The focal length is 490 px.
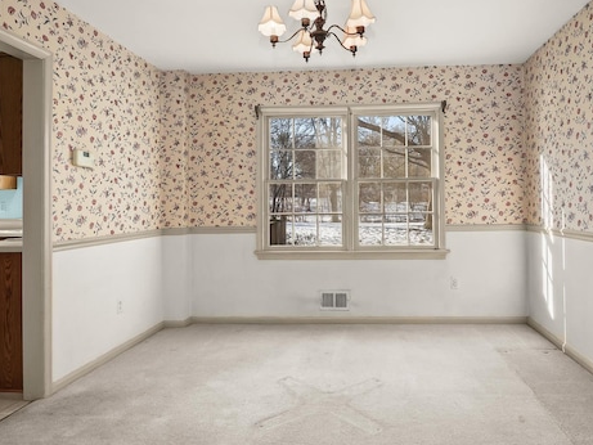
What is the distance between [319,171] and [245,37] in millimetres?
1653

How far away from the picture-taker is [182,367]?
3897mm

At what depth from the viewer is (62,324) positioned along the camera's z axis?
362 centimetres

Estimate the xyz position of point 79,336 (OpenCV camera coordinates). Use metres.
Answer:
(-1.60, 0.84, 3.82)

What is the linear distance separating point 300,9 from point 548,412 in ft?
8.95

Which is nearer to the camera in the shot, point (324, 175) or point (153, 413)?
point (153, 413)

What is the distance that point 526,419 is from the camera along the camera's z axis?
2704 mm

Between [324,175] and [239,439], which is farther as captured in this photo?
[324,175]

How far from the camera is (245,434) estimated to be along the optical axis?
8.88 feet

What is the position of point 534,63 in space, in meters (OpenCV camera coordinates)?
(2.32, -1.55, 4.47)

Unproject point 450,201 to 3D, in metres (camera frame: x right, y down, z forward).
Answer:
(1.62, -0.22, 4.94)

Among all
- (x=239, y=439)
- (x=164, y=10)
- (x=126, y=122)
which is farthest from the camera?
(x=126, y=122)

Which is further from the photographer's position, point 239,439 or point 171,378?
point 171,378

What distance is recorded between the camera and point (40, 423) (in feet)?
9.82

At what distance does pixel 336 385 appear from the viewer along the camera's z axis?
336 cm

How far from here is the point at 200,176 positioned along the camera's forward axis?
17.5 feet

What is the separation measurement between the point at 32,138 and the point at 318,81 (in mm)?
2754

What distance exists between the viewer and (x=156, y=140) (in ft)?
16.9

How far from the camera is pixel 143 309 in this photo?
15.8ft

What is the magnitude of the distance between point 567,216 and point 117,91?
13.0 ft

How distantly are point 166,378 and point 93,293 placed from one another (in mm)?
943

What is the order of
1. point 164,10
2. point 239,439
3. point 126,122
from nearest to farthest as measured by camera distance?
point 239,439 < point 164,10 < point 126,122

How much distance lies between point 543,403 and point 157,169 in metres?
4.09
